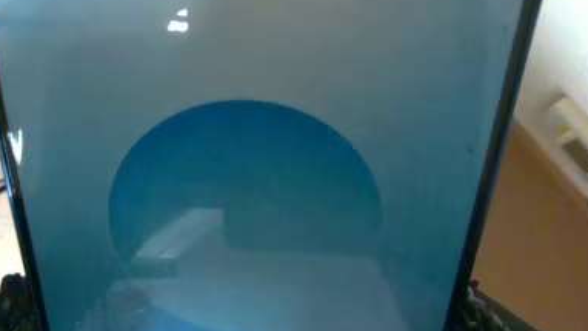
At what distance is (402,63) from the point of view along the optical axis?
74 millimetres

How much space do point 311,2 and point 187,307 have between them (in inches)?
2.23

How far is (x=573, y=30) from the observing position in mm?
582

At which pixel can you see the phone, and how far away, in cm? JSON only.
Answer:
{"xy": [247, 162], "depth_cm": 7.9}

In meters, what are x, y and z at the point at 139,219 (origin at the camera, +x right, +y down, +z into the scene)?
(-0.026, 0.009, 0.082)

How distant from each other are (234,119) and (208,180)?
0.037 ft

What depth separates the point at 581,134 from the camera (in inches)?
27.68

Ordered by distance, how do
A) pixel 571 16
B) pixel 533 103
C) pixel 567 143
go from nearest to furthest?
pixel 571 16, pixel 567 143, pixel 533 103

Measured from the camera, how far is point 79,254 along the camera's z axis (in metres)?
0.083

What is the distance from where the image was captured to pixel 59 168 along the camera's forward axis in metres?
0.077

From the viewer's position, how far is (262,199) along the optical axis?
0.082 metres

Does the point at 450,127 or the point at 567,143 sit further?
the point at 567,143

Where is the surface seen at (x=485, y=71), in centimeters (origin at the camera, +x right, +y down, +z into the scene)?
(2.8, -1.4, 7.6)

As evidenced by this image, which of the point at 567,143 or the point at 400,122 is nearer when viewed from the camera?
the point at 400,122

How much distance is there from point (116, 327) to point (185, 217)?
26 millimetres

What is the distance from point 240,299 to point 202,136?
3.2cm

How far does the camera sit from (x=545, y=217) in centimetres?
88.1

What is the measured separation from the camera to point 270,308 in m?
0.091
